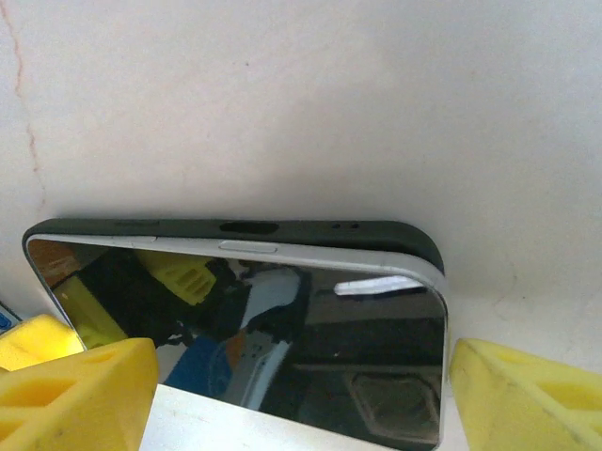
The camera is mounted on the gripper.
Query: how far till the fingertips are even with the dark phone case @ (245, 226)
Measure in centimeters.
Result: 2.8 cm
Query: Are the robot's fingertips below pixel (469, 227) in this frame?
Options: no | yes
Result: yes
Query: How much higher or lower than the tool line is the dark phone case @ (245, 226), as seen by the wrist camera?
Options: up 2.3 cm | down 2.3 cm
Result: up 2.3 cm
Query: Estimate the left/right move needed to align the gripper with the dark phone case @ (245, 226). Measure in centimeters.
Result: left 1.8 cm
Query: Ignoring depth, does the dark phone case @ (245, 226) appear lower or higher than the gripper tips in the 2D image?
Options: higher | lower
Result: higher
